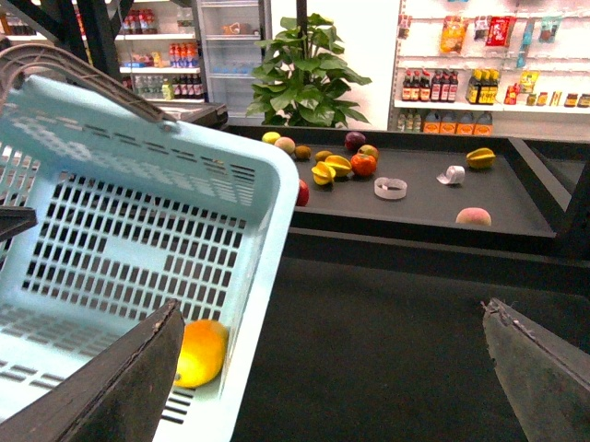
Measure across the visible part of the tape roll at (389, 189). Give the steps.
Physical size ~ 10.0 cm
Edge pixels: (374, 187), (406, 191)
Size in the image = sqrt((406 - 374)**2 + (191 - 187)**2) = 32 px
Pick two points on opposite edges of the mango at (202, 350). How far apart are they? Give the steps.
Physical size ~ 7.7 cm
Edge pixels: (195, 387), (209, 320)
Size in the image = sqrt((209 - 195)**2 + (387 - 320)**2) = 68 px
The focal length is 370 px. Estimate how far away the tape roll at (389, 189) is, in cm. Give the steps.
Depth = focal length * physical size / size in the image = 370 * 10.0 / 32 = 115.6 cm
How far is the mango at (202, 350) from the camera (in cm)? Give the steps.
Depth = focal length * physical size / size in the image = 370 * 7.7 / 68 = 41.9 cm
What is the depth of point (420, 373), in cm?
57.3
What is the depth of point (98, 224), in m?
0.51
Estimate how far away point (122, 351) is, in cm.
7.7
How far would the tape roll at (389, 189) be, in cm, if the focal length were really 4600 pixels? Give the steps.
Depth = focal length * physical size / size in the image = 4600 * 10.0 / 32 = 1437.5 cm
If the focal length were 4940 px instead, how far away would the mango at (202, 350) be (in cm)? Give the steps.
Depth = focal length * physical size / size in the image = 4940 * 7.7 / 68 = 559.4 cm
